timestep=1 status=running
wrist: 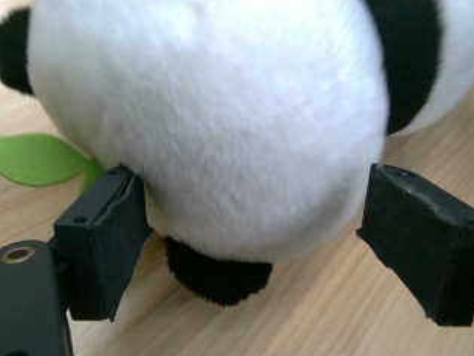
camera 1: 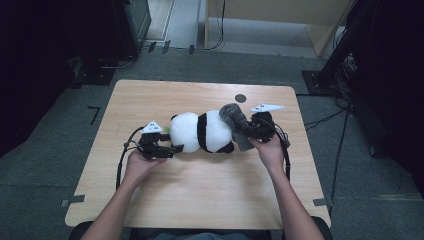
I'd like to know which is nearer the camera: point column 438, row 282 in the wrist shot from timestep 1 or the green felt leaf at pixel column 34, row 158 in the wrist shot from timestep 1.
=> point column 438, row 282 in the wrist shot from timestep 1
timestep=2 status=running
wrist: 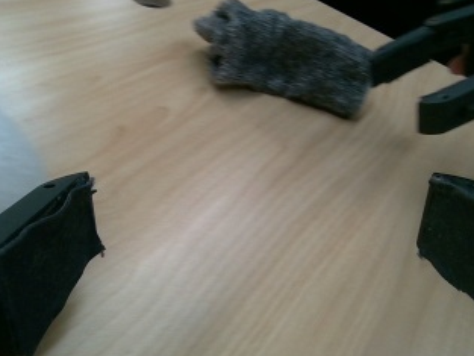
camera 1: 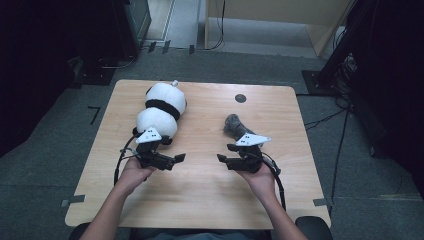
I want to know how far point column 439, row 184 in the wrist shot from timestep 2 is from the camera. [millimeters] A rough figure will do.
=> approx. 84 millimeters
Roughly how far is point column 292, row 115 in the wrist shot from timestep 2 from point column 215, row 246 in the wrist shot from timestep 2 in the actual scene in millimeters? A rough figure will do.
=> approx. 158 millimeters
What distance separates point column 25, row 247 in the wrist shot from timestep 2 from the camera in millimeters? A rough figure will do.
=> approx. 63 millimeters
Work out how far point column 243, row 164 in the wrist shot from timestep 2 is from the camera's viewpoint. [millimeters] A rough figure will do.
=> approx. 249 millimeters
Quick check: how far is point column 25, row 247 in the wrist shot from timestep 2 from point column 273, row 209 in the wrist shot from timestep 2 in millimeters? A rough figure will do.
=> approx. 178 millimeters
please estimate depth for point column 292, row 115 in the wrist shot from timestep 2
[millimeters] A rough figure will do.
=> approx. 305 millimeters
